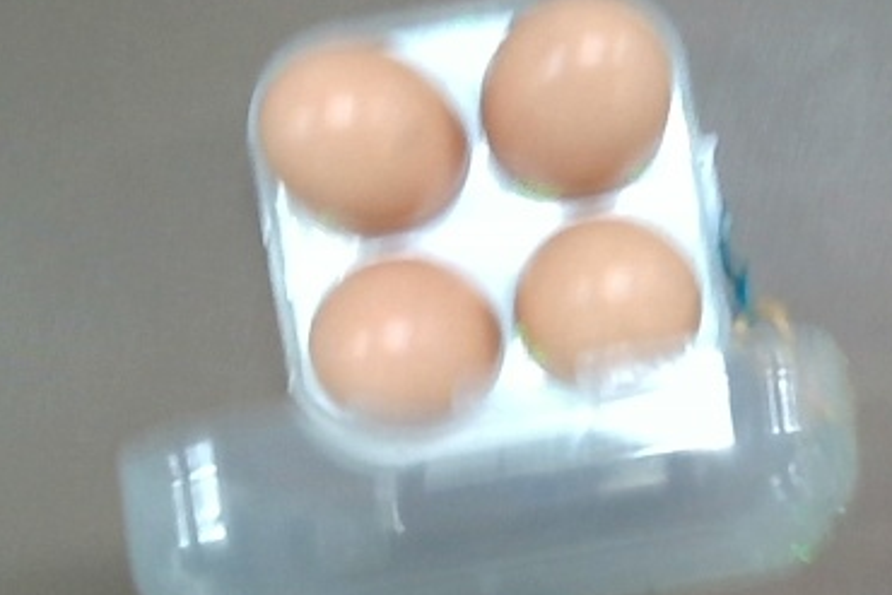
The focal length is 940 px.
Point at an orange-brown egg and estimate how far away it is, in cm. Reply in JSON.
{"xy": [365, 143], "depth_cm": 19.1}
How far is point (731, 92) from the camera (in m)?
0.249
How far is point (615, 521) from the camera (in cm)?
19.6
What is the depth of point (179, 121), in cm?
24.6
